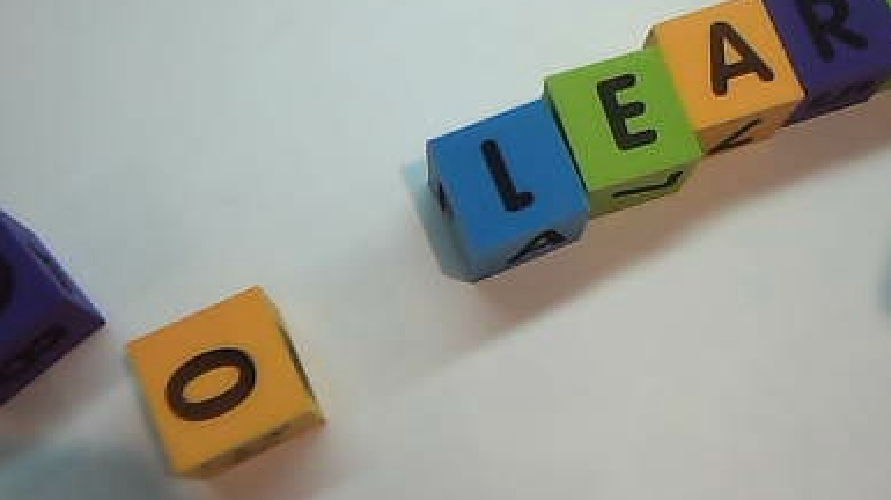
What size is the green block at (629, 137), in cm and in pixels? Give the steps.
Physical size: about 6.1 cm
Edge pixels: (601, 64), (653, 198)
Size in pixels = sqrt((653 - 601)^2 + (198 - 64)^2) = 144 px
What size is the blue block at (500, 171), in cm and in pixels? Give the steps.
Physical size: about 6.0 cm
Edge pixels: (479, 122), (536, 256)
Size in pixels = sqrt((536 - 479)^2 + (256 - 122)^2) = 146 px
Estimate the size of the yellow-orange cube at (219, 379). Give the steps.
Physical size: about 5.3 cm
Edge pixels: (191, 316), (251, 451)
Size in pixels = sqrt((251 - 191)^2 + (451 - 316)^2) = 148 px
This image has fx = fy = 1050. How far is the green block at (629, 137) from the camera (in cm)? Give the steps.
Depth = focal length * physical size / size in pixels = 1050 * 6.1 / 144 = 44.5 cm
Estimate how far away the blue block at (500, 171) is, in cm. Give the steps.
Depth = focal length * physical size / size in pixels = 1050 * 6.0 / 146 = 43.2 cm
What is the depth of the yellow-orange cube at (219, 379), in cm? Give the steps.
Depth = focal length * physical size / size in pixels = 1050 * 5.3 / 148 = 37.6 cm
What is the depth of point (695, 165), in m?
0.42
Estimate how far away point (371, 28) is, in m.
0.47
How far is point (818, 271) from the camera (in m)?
0.45
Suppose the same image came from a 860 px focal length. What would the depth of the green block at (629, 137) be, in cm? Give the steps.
Depth = focal length * physical size / size in pixels = 860 * 6.1 / 144 = 36.4 cm
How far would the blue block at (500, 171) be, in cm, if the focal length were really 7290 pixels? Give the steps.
Depth = focal length * physical size / size in pixels = 7290 * 6.0 / 146 = 299.6 cm
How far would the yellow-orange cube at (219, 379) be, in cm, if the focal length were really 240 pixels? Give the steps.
Depth = focal length * physical size / size in pixels = 240 * 5.3 / 148 = 8.6 cm
